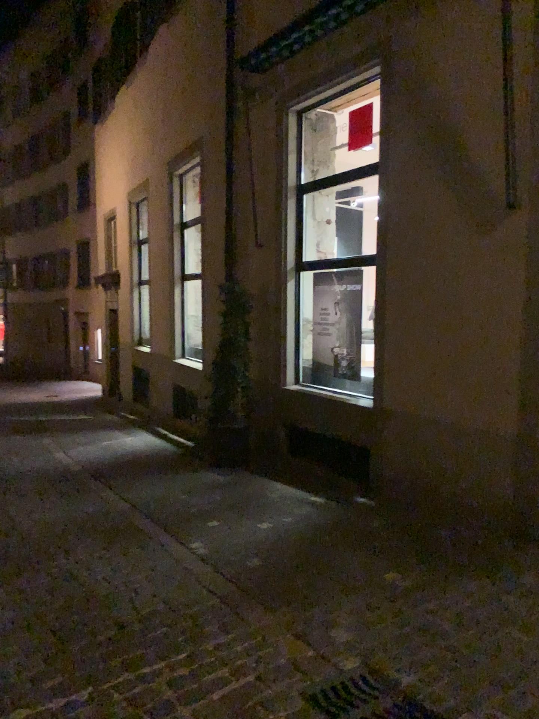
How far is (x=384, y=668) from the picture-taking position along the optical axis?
2.80m

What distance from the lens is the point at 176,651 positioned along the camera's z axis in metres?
3.00

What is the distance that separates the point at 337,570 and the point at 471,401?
5.28ft

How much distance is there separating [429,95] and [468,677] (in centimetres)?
406

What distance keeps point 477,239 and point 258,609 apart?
2955mm

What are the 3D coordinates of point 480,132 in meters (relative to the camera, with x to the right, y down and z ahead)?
(1.54, -1.59, 4.34)

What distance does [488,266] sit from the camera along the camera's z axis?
4.30 m

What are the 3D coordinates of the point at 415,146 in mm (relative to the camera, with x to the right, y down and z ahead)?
(1195, -1669, 4852)

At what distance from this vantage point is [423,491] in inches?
192

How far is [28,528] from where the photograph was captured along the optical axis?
465 centimetres

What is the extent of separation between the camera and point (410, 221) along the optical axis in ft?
16.1

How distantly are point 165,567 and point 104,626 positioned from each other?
83 centimetres

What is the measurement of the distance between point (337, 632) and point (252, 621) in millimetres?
479

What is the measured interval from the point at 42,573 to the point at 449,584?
8.49 ft

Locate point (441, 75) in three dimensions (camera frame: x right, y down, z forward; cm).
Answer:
(134, -214, 464)

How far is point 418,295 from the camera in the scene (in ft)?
16.0

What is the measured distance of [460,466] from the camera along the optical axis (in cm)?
456

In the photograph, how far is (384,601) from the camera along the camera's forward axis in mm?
3441
